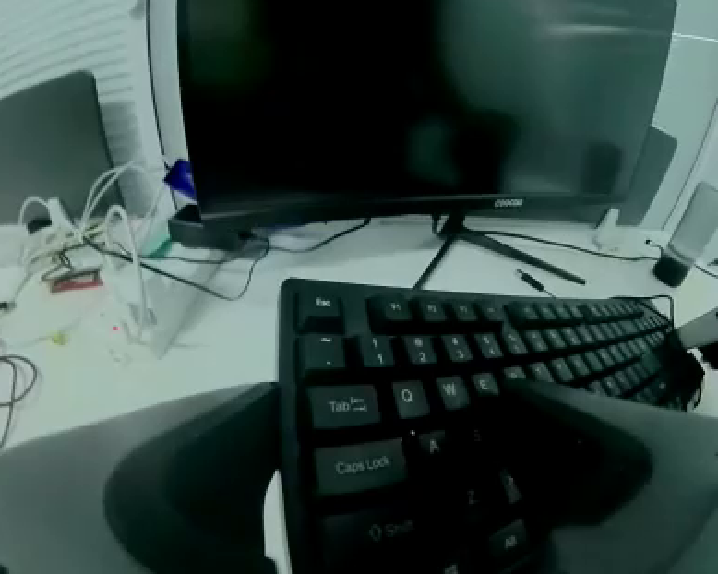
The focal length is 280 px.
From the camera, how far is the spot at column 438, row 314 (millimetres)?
The spot at column 438, row 314 lies at roughly 114 mm from the camera.
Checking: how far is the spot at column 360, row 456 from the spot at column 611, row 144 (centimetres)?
The real-world distance between the spot at column 360, row 456 and the spot at column 611, row 144 is approximately 42.2 cm.
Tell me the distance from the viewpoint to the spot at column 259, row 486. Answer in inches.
In this image, the depth of the spot at column 259, row 486 is roughly 3.4 in.
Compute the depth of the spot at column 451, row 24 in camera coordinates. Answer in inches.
Relative to the camera, the spot at column 451, row 24 sits at a depth of 5.4 in.
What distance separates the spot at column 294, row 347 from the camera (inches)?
The distance between the lens and the spot at column 294, row 347 is 4.2 in.
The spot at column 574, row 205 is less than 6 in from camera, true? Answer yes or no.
no
